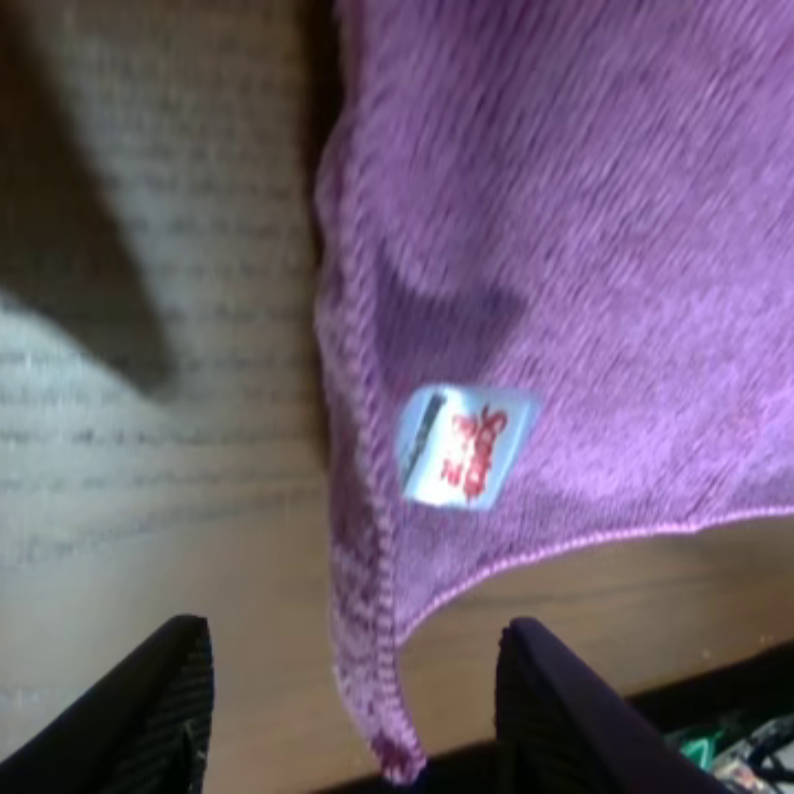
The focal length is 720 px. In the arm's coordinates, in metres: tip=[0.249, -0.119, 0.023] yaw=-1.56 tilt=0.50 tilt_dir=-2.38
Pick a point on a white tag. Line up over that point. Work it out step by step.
White tag: pixel (442, 451)
Going straight down, the gripper lands at: (264, 449)
Offset right in the image ~ 0.028 m
Offset up in the image ~ -0.001 m
Image right, in the arm's axes = (cos(yaw), sin(yaw)) = (cos(-1.56), sin(-1.56)) = (0.011, -1.000)
Image up, in the arm's axes = (-sin(yaw), cos(yaw)) = (1.000, 0.011)
Move = offset right * image right + offset up * image up = 0.028 * (0.011, -1.000) + (-0.001) * (1.000, 0.011) = (-0.001, -0.028) m
Target = tip + move = (0.249, -0.119) + (-0.001, -0.028) = (0.248, -0.147) m
Distance to move = sqrt((-0.001)**2 + (-0.028)**2) = 0.028 m
Lined up before moving (within 0.02 m)? 0.028 >= 0.02, so no
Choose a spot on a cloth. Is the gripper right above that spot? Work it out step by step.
Cloth: pixel (682, 208)
Going straight down, the gripper lands at: (264, 449)
Offset right in the image ~ 0.064 m
Offset up in the image ~ 0.036 m
Image right, in the arm's axes = (cos(yaw), sin(yaw)) = (cos(-1.56), sin(-1.56)) = (0.011, -1.000)
Image up, in the arm's axes = (-sin(yaw), cos(yaw)) = (1.000, 0.011)
Move = offset right * image right + offset up * image up = 0.064 * (0.011, -1.000) + 0.036 * (1.000, 0.011) = (0.037, -0.064) m
Target = tip + move = (0.249, -0.119) + (0.037, -0.064) = (0.286, -0.183) m
Distance to move = sqrt(0.037**2 + (-0.064)**2) = 0.074 m
Lined up (within 0.02 m)? 0.074 >= 0.02, so no
